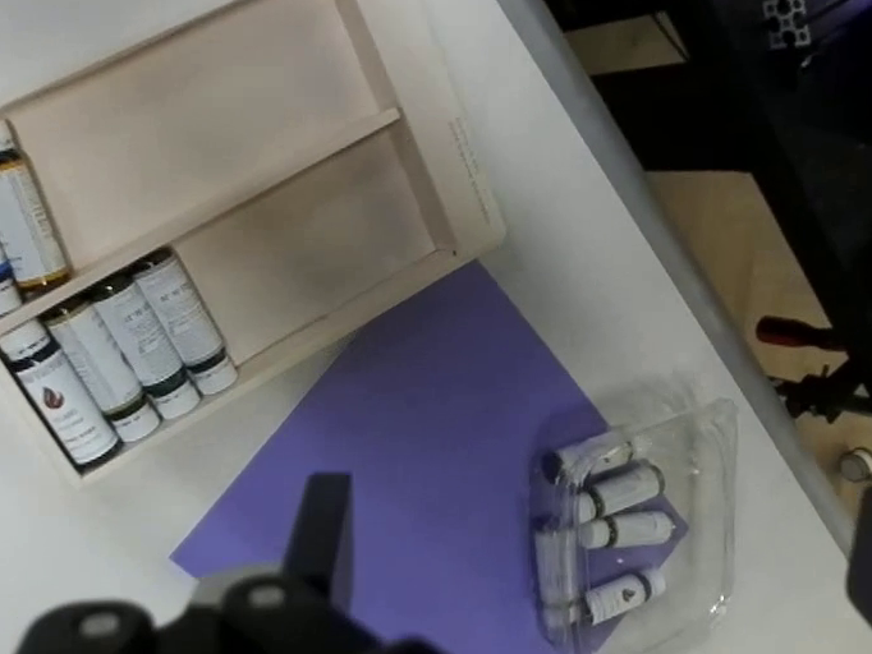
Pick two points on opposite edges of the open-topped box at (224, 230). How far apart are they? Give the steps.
Physical span ≈ 17.9 cm
Endpoints: (125, 49), (296, 362)
Span in pixels = √((296 - 125)² + (362 - 49)²) = 357 px
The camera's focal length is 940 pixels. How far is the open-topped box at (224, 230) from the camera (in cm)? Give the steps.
Distance from the camera = focal length · physical span / span in pixels = 940 · 17.9 / 357 = 47.1 cm
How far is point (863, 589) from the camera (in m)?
0.159
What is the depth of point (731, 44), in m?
0.596
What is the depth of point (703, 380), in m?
0.722
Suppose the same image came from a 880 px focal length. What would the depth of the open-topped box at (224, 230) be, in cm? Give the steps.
Distance from the camera = focal length · physical span / span in pixels = 880 · 17.9 / 357 = 44.1 cm
